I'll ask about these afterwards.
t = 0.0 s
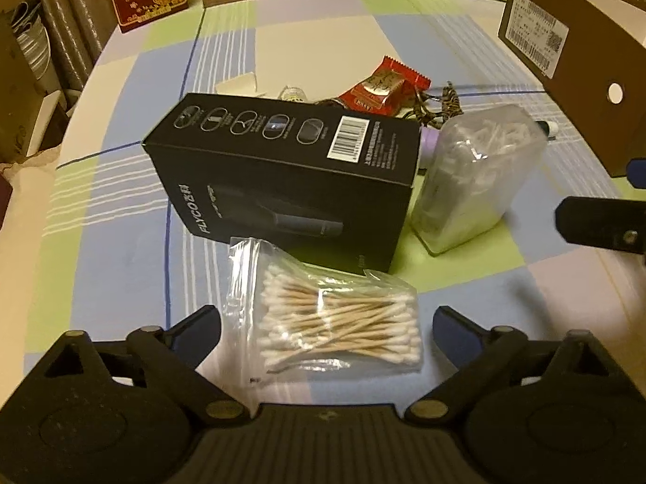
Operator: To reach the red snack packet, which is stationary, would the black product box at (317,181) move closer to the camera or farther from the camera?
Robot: farther
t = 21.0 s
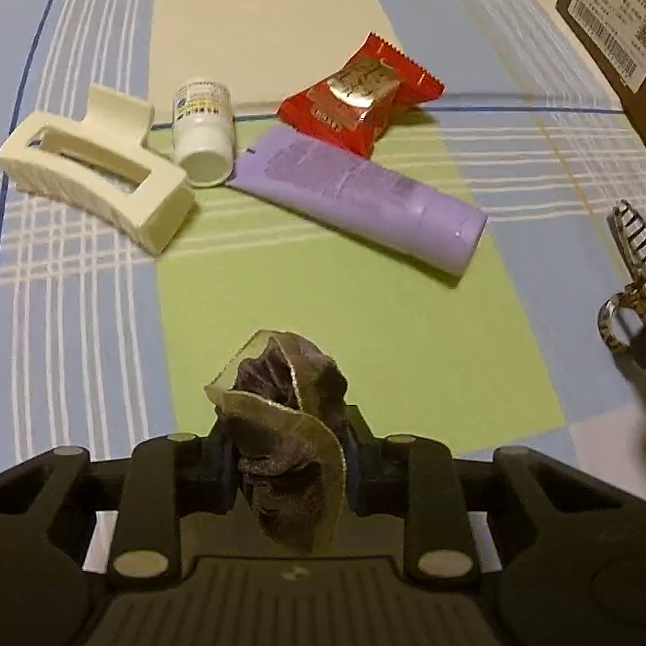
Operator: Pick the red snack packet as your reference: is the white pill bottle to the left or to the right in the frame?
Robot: left
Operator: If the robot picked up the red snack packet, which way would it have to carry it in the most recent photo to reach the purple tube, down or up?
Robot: down
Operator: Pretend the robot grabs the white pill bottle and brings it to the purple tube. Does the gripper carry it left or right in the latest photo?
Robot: right
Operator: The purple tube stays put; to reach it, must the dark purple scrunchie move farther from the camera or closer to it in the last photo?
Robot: farther
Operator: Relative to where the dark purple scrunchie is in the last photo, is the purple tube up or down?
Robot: up
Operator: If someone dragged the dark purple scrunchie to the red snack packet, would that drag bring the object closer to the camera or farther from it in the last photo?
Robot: farther
